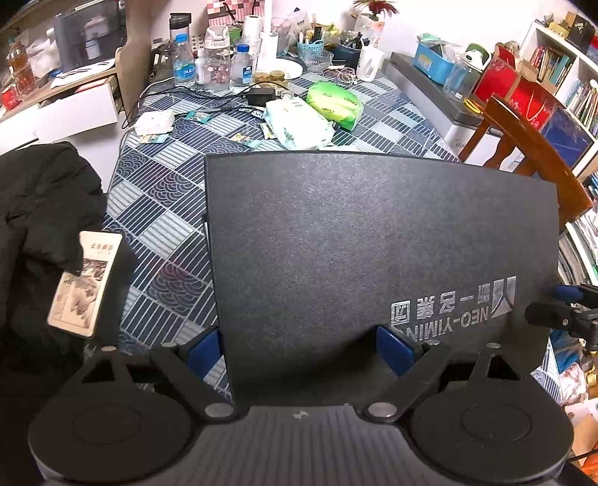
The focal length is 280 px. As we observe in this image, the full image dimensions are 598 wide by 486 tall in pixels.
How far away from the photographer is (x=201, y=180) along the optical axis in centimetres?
47.3

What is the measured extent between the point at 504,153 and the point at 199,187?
855 mm

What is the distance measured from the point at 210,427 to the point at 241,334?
80 millimetres

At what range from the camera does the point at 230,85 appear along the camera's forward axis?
0.632 metres

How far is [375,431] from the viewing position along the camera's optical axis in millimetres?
51

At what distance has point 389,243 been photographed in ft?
0.473

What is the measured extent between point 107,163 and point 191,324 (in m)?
0.804

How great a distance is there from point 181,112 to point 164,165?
20.9cm

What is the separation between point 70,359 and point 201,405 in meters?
0.364

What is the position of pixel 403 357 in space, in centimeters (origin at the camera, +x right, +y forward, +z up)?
(4.5, 11.1, -4.2)

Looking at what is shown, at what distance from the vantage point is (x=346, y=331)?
0.142m

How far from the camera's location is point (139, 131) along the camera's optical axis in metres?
0.501

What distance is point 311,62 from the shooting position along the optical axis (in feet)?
2.484

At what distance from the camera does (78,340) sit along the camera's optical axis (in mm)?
282

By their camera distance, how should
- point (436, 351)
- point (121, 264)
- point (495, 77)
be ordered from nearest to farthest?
point (436, 351) < point (121, 264) < point (495, 77)

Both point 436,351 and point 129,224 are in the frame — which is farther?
point 129,224

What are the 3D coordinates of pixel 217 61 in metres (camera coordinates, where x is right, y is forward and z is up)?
(-0.215, 0.567, 0.522)

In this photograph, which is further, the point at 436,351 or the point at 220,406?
the point at 436,351

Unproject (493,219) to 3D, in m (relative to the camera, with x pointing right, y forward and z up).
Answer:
(0.136, 0.161, 0.030)

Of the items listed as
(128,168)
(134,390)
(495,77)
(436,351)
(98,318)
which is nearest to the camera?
(134,390)

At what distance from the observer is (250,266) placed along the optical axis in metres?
0.130

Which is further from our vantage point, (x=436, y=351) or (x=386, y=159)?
(x=386, y=159)

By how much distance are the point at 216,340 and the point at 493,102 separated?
3.052 feet
